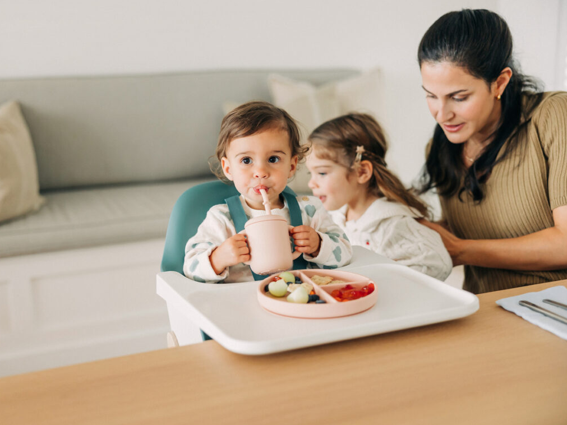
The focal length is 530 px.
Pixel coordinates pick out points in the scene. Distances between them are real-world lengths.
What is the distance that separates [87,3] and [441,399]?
2764 millimetres

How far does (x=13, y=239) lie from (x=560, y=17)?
11.8 feet

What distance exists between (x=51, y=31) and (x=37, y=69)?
0.21 m

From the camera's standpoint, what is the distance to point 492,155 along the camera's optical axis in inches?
55.9

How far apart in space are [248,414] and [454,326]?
32 cm

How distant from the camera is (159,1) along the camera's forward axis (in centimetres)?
288

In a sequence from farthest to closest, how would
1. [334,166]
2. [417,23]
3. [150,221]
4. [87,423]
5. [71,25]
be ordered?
[417,23] > [71,25] > [150,221] > [334,166] > [87,423]

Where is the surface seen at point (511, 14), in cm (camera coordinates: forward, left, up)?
(373, -160, 139)

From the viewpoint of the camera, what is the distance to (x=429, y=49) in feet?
4.35

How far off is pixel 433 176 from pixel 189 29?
193 centimetres

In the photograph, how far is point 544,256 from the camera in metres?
1.32

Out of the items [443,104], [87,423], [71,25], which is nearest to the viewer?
[87,423]

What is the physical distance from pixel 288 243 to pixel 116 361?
0.33 meters

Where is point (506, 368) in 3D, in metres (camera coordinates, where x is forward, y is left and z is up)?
(0.61, -0.25, -0.18)

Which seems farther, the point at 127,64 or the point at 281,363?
the point at 127,64

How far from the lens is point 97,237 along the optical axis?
2121 mm

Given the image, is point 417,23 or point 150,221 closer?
point 150,221

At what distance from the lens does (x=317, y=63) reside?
338 centimetres

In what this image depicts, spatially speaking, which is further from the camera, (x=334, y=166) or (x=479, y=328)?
(x=334, y=166)

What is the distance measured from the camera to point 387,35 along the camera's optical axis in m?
3.54

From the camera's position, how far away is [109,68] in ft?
9.24

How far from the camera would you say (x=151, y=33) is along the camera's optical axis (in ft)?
9.48

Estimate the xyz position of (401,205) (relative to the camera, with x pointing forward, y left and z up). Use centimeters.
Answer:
(149, -33, 2)
